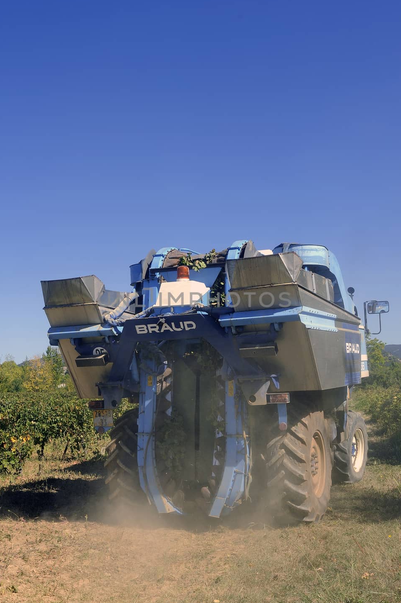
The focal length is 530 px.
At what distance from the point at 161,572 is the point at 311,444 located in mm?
2441

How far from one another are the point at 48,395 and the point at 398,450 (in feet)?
31.9

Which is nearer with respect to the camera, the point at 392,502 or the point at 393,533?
the point at 393,533

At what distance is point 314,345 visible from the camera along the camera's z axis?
5.93 metres

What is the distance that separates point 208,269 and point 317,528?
11.4ft

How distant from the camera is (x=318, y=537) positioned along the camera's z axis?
5684mm

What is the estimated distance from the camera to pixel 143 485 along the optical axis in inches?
248

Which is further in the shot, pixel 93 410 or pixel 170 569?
pixel 93 410

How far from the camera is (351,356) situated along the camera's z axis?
7850 millimetres

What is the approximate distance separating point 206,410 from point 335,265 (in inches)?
129

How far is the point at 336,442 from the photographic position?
8.21 meters

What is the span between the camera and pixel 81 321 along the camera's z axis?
22.0 feet

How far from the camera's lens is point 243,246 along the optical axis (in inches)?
273

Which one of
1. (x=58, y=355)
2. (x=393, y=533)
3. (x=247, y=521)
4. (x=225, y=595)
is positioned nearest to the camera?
(x=225, y=595)

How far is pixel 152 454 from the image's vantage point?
6.34 m

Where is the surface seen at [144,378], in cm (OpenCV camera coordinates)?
(-71, 97, 665)

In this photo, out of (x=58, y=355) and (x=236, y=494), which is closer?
(x=236, y=494)

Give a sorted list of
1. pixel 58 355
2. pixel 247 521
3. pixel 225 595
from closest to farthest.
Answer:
1. pixel 225 595
2. pixel 247 521
3. pixel 58 355

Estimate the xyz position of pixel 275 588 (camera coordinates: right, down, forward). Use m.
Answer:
(0.63, 2.40, 4.43)

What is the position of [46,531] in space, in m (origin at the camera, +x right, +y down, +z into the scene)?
(-1.83, 2.75, 6.26)

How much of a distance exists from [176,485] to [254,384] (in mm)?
1645

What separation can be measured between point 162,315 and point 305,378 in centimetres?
183

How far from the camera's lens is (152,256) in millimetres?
7564
